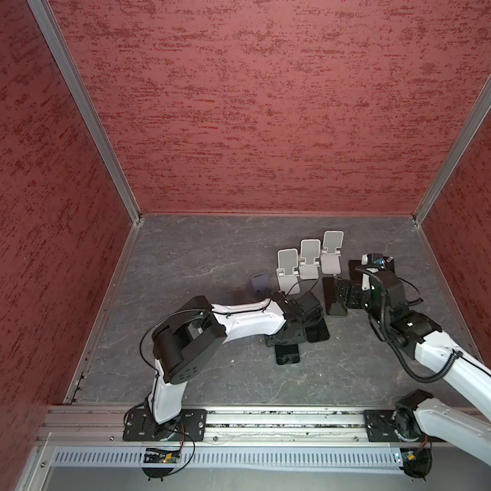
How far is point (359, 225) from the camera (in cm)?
121.3
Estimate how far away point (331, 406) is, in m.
0.79
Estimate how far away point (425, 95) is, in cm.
88.3
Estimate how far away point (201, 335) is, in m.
0.48
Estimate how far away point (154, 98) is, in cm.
89.1
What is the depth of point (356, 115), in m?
0.93
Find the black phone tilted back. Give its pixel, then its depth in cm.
(314, 335), 89.1 cm
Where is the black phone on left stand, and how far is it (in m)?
(328, 298), 0.980 m
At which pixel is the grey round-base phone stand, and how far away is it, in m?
(260, 283), 0.955 m
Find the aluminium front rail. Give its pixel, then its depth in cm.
(76, 424), 76.5 cm
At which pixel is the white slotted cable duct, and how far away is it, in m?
(353, 457), 0.718 m
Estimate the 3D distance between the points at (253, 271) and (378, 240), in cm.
50.4
